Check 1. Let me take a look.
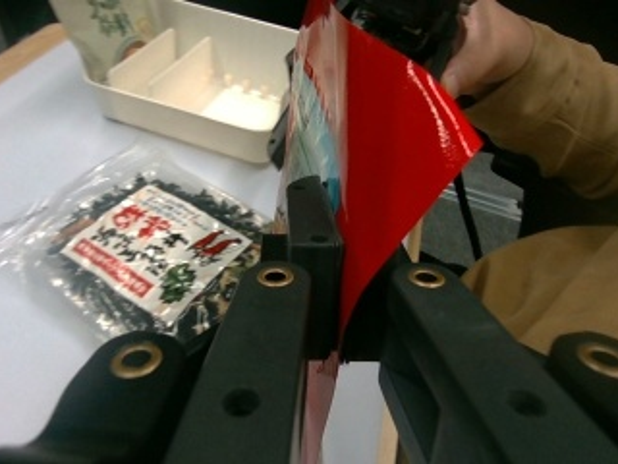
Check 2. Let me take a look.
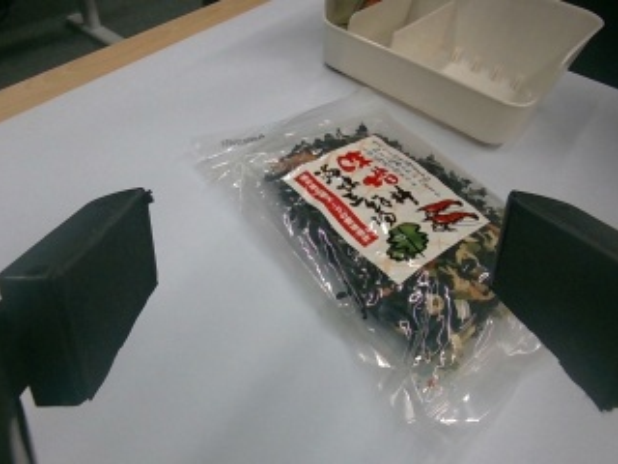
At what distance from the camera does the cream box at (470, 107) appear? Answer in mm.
377

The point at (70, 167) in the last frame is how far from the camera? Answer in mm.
321

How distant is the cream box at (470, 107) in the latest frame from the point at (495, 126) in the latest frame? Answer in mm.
28

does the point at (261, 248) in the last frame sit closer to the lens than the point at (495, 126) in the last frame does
Yes.

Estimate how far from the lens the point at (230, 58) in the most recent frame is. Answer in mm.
450

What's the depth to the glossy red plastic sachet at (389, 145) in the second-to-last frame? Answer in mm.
79

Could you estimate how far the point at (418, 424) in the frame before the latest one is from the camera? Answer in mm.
73

